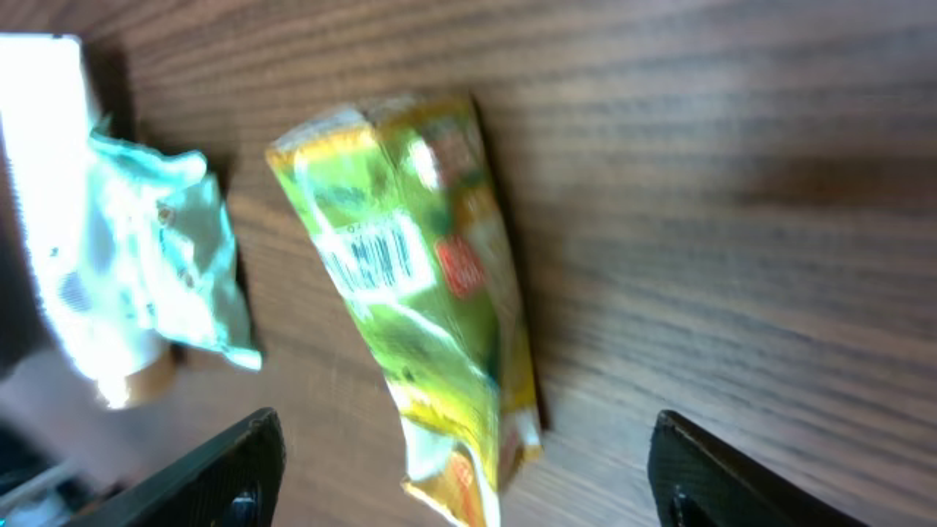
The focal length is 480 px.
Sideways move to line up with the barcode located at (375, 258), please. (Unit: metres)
0.023m left
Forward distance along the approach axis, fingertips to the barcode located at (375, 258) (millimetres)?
39mm
